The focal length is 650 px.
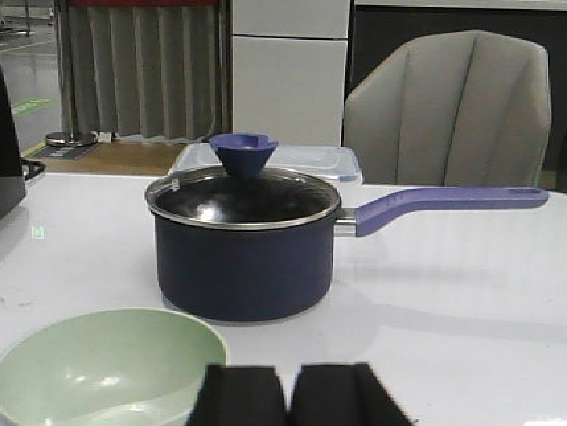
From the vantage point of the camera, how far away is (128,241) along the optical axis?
68.7 cm

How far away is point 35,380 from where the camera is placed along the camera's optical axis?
1.370 ft

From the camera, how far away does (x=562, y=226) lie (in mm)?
770

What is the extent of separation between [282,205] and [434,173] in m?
1.149

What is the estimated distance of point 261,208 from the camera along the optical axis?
543mm

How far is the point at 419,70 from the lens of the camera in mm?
1593

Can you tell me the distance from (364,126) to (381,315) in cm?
110.3

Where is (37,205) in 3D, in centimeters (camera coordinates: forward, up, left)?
(77.3, 0.8, 29.2)

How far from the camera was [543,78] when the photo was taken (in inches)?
55.42

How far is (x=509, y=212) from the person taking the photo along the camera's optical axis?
0.812 m

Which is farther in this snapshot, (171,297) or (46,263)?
(46,263)

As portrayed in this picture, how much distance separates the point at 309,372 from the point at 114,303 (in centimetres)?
47.9

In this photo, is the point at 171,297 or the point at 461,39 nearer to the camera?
the point at 171,297

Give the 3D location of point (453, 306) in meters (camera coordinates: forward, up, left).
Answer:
(0.579, -0.083, -0.151)

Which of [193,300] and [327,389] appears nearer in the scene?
[327,389]

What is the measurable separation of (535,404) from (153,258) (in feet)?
1.227

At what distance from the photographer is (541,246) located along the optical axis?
0.713 m

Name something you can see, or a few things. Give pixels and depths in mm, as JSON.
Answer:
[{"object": "green bowl", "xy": [105, 389], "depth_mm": 448}]
